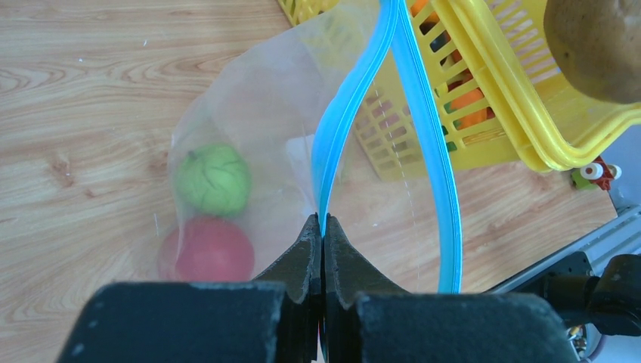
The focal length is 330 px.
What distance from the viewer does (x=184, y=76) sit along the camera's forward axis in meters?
0.363

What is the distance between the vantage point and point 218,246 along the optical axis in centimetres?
31.1

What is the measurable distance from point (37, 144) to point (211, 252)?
191mm

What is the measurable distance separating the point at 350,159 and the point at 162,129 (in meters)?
0.218

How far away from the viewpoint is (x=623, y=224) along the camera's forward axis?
23.09 inches

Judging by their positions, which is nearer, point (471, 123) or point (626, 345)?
point (471, 123)

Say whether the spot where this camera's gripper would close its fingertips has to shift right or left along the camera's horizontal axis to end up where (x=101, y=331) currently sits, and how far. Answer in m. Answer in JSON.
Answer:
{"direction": "left", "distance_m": 0.020}

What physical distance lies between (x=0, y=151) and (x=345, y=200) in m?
0.340

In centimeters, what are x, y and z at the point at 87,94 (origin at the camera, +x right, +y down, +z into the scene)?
(-24.1, -9.0, 32.5)

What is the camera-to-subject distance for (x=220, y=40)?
15.22 inches

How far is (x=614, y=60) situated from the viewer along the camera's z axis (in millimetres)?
139

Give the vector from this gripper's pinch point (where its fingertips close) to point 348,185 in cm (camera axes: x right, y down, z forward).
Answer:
(2.9, -1.6, 25.8)

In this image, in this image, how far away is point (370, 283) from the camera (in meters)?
0.079

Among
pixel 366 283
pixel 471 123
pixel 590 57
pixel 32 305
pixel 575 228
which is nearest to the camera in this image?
pixel 366 283

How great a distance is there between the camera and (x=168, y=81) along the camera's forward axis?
0.356m

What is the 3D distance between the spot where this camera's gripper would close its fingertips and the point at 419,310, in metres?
0.118

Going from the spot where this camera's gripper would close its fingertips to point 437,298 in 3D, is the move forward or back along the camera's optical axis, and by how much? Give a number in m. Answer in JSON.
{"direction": "back", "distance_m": 0.116}

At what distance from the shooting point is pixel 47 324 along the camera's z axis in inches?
10.97

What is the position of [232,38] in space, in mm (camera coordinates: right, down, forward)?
(-113, -176, 392)

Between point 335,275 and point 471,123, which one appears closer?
point 335,275

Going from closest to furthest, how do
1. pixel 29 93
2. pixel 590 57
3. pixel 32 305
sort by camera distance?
pixel 590 57, pixel 32 305, pixel 29 93

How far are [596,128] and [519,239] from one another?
320mm

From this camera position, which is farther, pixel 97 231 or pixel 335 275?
pixel 97 231

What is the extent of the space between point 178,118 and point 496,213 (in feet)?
1.471

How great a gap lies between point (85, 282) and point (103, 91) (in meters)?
0.188

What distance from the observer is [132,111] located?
337 mm

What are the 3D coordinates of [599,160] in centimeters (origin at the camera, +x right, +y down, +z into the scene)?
(44.7, -3.9, 52.8)
